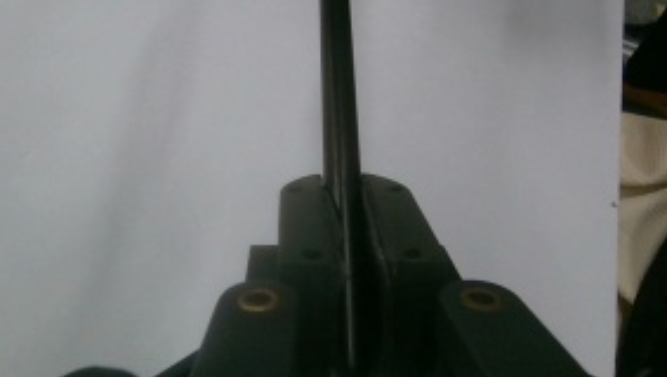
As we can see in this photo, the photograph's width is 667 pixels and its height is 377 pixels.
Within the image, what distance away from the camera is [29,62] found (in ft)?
0.611

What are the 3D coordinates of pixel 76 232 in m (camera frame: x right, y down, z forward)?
(-0.085, 0.014, 0.163)

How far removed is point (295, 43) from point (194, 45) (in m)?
0.043

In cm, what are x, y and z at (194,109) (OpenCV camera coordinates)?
(-5.4, -3.1, 19.4)

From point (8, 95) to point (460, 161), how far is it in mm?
176

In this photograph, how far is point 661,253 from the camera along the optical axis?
294mm

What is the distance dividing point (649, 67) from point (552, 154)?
360mm

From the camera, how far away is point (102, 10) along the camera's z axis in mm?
205

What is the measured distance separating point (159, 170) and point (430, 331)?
0.130 metres

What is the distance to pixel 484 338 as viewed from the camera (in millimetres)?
65

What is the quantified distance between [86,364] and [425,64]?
17.9cm

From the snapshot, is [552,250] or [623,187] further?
[623,187]

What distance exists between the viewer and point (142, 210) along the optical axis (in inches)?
6.77

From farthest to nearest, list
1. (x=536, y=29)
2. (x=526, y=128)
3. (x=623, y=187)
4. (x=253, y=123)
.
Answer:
1. (x=623, y=187)
2. (x=536, y=29)
3. (x=526, y=128)
4. (x=253, y=123)

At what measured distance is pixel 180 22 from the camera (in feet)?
0.694

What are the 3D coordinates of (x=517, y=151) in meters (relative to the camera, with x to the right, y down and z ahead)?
(0.077, -0.015, 0.223)

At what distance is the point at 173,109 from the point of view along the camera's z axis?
7.56 inches

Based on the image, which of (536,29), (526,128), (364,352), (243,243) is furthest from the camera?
(536,29)

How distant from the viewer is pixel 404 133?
0.213 meters

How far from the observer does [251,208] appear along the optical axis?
0.182m

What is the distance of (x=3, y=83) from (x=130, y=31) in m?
0.052

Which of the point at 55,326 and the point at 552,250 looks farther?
the point at 552,250

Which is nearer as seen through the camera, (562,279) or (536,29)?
(562,279)
